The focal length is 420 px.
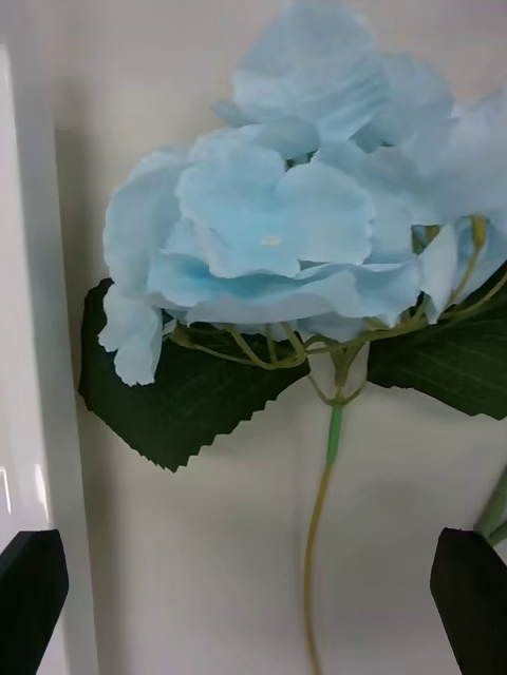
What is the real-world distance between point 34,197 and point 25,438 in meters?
0.085

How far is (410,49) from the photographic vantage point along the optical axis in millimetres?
156

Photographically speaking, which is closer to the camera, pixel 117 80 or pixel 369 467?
pixel 117 80

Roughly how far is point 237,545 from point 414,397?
11.2 cm

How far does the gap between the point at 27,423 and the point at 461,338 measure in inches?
6.52

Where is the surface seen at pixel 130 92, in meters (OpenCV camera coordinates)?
(-0.047, -0.096, 0.160)

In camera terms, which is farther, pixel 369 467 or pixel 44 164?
pixel 369 467

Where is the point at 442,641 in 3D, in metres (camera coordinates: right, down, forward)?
(0.100, 0.161, 0.216)

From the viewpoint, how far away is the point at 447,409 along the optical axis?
0.616ft

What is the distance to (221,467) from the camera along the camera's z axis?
0.194 m

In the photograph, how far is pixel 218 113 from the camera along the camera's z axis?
15.8 cm

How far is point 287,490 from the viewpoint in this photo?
19.7 cm

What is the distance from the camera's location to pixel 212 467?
19.4cm

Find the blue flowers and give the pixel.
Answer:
(285,232)

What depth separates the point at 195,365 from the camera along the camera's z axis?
160 millimetres

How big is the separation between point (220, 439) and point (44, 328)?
89 millimetres

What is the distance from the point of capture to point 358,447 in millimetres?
192
